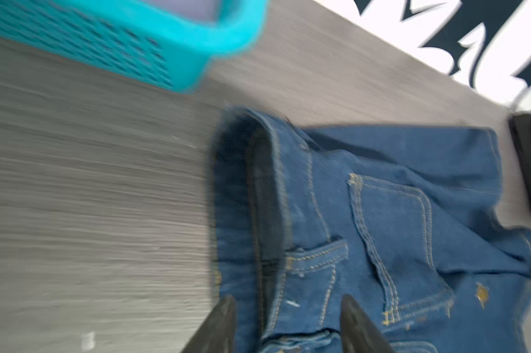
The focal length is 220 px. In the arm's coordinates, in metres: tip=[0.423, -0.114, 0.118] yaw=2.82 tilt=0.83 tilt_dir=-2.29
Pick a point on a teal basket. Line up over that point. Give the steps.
Teal basket: at (124, 36)
Where the gripper would land: (236, 282)
Offset right in the picture: about -0.085 m
Offset up in the picture: about 0.132 m
Picture right, in the arm's axes = (cos(yaw), sin(yaw)) = (cos(2.82), sin(2.82)) = (-0.949, 0.316)
Picture up, in the arm's axes = (-sin(yaw), cos(yaw)) = (-0.316, -0.949)
Move = offset right * picture right + offset up * picture up = -0.085 * (-0.949, 0.316) + 0.132 * (-0.316, -0.949) = (0.039, -0.152) m
Goal = tip + move = (0.423, -0.114) + (0.039, -0.152) = (0.462, -0.266) m
Distance to move = sqrt(0.039^2 + (-0.152)^2) = 0.157 m
Lined up to begin with (within 0.02 m)? 0.157 >= 0.02, so no
